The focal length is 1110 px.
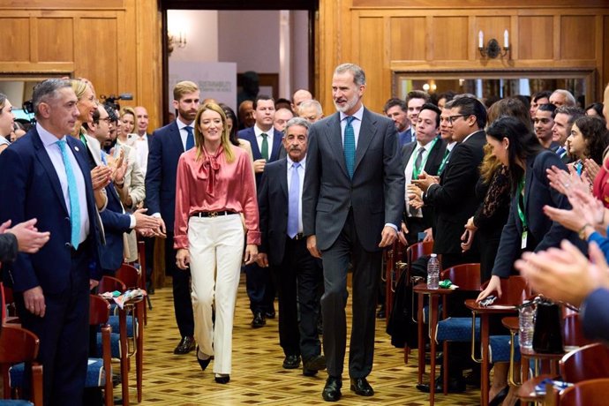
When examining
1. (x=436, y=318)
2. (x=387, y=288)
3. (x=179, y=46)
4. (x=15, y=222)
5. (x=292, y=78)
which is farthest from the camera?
(x=292, y=78)

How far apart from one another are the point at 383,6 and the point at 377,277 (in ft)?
20.6

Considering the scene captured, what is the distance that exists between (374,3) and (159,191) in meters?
4.76

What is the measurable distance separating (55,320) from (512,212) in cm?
262

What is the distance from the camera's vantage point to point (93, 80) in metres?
12.8

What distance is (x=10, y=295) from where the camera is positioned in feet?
20.3

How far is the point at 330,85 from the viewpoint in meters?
12.8

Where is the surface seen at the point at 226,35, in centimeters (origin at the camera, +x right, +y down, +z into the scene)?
(-157, -337, 2236)

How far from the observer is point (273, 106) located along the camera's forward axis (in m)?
11.0

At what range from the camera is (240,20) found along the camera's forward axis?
22.3 metres

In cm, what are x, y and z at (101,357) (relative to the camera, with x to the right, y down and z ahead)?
(-121, 92, 658)

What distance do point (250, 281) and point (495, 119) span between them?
154 inches

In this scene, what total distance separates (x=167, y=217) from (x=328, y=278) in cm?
249

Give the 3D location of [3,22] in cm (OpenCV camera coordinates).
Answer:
(-345, -207, 1270)

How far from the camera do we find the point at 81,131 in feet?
23.5

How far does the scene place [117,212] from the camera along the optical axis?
7160mm

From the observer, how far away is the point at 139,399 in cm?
706

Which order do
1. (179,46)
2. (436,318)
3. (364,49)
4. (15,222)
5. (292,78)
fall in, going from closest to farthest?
(15,222), (436,318), (364,49), (179,46), (292,78)

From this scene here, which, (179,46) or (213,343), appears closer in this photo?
(213,343)

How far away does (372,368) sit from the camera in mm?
8148

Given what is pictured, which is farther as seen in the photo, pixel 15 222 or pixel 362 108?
pixel 362 108

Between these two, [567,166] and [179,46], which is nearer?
[567,166]

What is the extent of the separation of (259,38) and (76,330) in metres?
17.3
